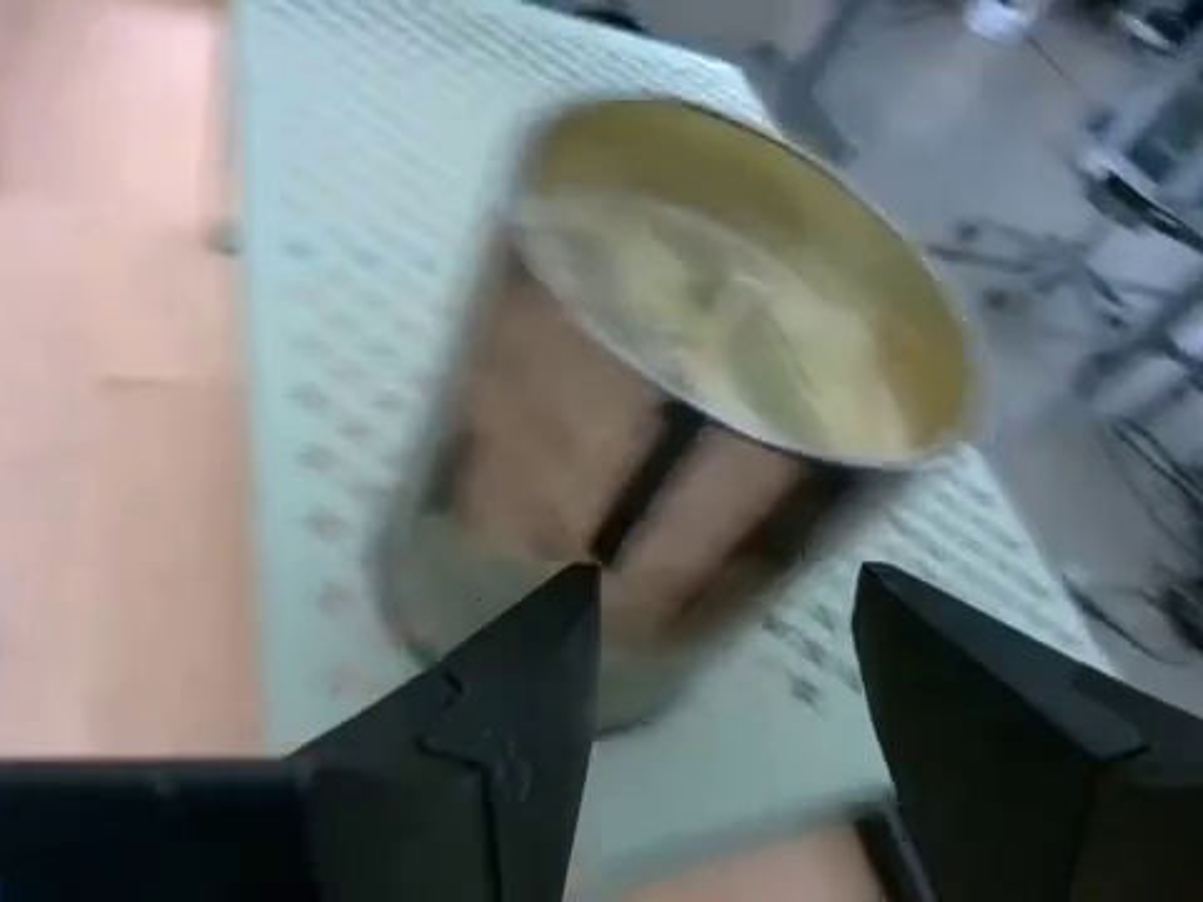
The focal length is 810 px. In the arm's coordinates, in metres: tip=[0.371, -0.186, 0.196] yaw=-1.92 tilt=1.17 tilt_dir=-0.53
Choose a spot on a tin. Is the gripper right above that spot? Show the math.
Tin: pixel (680, 404)
Where the gripper would land: (723, 592)
Offset right in the picture ≈ -0.018 m
Offset up in the picture ≈ 0.003 m
Picture right, in the arm's axes = (cos(yaw), sin(yaw)) = (cos(-1.92), sin(-1.92)) = (-0.342, -0.940)
Picture up, in the arm's axes = (-sin(yaw), cos(yaw)) = (0.940, -0.342)
Move = offset right × picture right + offset up × picture up = -0.018 × (-0.342, -0.940) + 0.003 × (0.940, -0.342) = (0.009, 0.016) m
Target = tip + move = (0.371, -0.186) + (0.009, 0.016) = (0.380, -0.170) m
Length of the move = √(0.009² + 0.016²) = 0.018 m
Lined up (within 0.02 m)? 0.018 < 0.02, so yes
